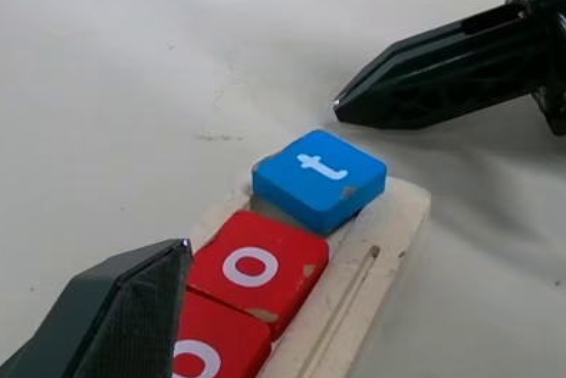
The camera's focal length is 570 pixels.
| the blue block at (321, 180) width | 32 mm. |
| range to the blue block at (321, 180) | 177 mm. |
| lens-to-red letter block at (260, 266) distance | 157 mm. |
